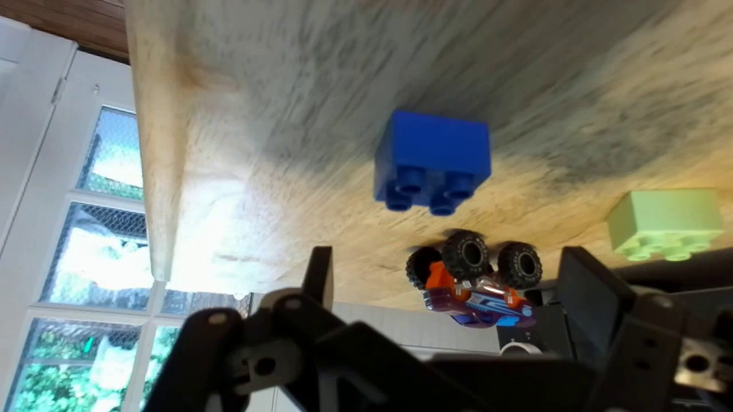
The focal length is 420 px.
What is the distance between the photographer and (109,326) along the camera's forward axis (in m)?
1.394

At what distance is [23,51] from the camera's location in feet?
4.535

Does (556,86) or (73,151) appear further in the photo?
(73,151)

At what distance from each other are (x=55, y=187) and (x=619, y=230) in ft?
5.292

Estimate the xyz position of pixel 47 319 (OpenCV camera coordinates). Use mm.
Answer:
(-978, 335, 1277)

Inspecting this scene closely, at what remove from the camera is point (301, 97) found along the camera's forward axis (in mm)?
130

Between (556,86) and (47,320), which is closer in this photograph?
(556,86)

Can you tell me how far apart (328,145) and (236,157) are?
0.041 metres

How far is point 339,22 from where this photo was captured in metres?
0.101

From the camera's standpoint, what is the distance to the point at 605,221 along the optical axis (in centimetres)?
21.9

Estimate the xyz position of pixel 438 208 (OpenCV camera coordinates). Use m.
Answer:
(0.025, 0.000, 0.150)

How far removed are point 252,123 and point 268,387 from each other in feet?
0.280

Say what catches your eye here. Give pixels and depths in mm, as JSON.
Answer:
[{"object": "block", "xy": [441, 142], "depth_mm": 132}]

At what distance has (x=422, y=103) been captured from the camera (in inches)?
5.12

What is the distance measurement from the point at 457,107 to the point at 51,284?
5.217 feet

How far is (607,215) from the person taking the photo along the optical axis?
20.7 cm

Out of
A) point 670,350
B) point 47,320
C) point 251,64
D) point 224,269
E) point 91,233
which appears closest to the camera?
point 670,350

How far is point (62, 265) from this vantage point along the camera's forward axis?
1339mm
